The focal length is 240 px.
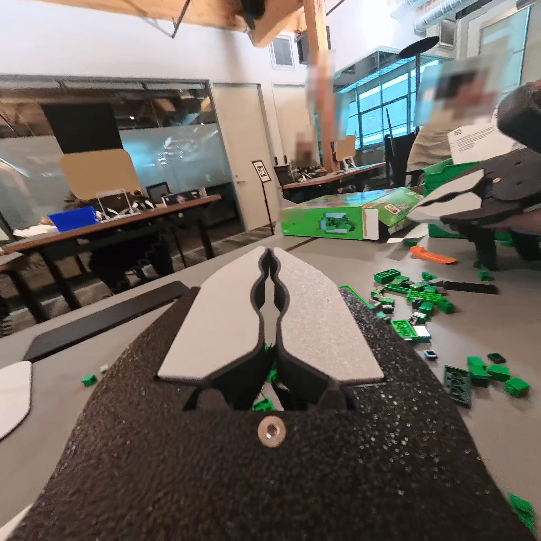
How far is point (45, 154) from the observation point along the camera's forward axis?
277.9cm

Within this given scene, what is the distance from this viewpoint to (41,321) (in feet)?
5.08

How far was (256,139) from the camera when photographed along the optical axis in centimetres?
428.6

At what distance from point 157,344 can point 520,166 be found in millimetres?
371

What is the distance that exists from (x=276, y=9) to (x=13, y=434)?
497.3 cm

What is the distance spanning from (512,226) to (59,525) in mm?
391

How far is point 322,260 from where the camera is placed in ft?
1.54

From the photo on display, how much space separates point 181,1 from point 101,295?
3984 millimetres

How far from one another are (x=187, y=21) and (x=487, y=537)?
4909 mm

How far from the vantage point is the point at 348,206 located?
51.9 centimetres

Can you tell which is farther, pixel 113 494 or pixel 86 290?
pixel 86 290

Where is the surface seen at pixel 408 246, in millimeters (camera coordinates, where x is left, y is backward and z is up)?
(-261, -445, 46)

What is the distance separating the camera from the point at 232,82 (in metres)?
3.79

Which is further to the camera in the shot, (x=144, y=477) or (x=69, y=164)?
(x=69, y=164)

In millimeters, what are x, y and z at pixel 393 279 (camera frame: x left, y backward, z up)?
(-175, -338, -13)

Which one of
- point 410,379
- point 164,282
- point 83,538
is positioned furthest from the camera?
point 164,282

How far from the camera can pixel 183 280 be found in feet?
1.74

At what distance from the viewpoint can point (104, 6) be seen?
269.2 cm

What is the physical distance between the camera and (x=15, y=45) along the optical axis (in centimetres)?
242.9

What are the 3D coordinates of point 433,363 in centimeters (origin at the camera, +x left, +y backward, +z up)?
(-13.8, -20.2, -7.8)

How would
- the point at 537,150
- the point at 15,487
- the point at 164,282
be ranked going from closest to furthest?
the point at 15,487 < the point at 537,150 < the point at 164,282

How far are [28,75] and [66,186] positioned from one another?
114.0 centimetres
